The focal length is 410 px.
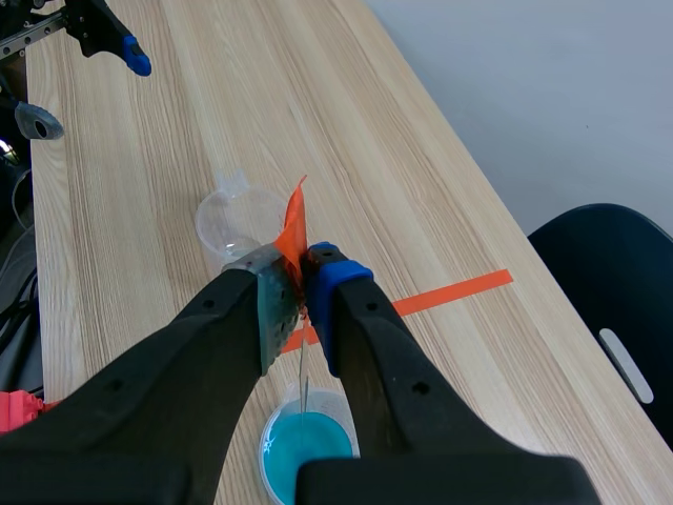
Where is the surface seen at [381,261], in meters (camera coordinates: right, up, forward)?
(0.048, -0.014, 0.522)

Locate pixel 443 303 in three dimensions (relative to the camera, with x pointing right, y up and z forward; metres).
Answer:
(0.123, -0.066, 0.508)

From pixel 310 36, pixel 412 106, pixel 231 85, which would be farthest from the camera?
pixel 310 36

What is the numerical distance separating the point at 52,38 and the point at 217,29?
0.24 m

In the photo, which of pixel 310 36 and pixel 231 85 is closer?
pixel 231 85

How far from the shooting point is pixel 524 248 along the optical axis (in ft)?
1.90

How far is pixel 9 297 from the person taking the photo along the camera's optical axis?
1.07 m

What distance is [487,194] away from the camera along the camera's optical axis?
62.2 cm

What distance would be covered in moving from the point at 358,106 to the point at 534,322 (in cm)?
41.6

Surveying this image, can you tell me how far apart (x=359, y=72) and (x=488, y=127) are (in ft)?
1.42

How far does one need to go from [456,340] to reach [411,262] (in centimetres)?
11.1

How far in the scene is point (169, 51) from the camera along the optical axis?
0.65m

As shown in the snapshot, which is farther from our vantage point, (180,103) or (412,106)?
(412,106)

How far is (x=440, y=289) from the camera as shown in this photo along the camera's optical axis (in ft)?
1.70

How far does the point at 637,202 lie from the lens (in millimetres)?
1036

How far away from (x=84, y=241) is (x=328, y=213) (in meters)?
0.29

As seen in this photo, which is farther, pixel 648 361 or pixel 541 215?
pixel 541 215

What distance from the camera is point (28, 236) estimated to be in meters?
1.16

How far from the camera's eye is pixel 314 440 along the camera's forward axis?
387 mm

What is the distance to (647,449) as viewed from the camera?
18.22 inches

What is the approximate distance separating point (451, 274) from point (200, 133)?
392 millimetres

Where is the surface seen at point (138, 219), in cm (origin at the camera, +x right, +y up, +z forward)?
(-24.2, 3.7, 48.4)

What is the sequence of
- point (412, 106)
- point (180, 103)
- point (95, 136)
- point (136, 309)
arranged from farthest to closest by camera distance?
point (412, 106)
point (180, 103)
point (95, 136)
point (136, 309)
